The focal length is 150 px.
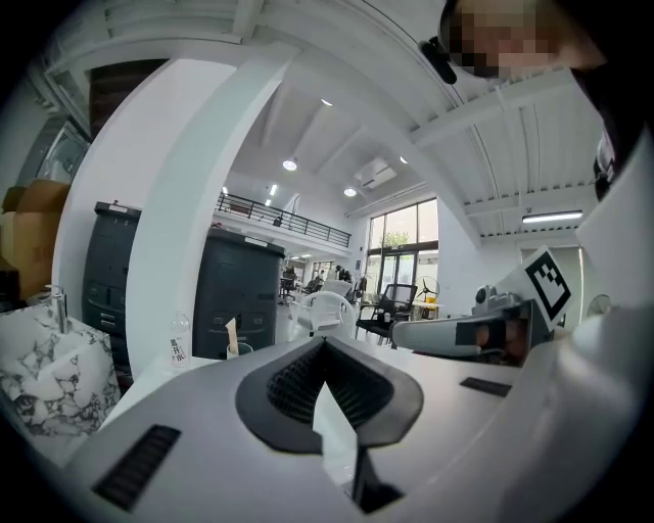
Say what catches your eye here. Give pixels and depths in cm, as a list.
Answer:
- cup (241, 349): 42.0 cm

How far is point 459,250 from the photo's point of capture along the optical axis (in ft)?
11.596

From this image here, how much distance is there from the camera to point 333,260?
24.428 ft

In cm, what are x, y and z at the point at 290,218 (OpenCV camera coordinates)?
(-137.8, -179.4, 614.4)

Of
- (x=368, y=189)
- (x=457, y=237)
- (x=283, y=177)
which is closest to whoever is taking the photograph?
(x=457, y=237)

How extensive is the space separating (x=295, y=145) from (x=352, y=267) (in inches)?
216.06

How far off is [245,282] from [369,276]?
6119 mm

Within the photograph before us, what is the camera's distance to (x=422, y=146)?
4.172 ft

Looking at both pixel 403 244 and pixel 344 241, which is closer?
pixel 403 244

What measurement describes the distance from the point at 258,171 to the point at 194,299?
20.062 ft

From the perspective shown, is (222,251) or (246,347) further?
(222,251)

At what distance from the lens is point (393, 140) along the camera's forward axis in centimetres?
125.7

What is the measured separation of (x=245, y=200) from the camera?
525.2 cm

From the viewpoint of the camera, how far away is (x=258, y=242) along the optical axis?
2.559 feet

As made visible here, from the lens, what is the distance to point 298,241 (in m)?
6.203

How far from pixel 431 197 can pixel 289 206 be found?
553.9 centimetres

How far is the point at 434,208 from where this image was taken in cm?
450.2

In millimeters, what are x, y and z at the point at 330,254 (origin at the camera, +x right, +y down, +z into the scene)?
(299, -313, 7197)
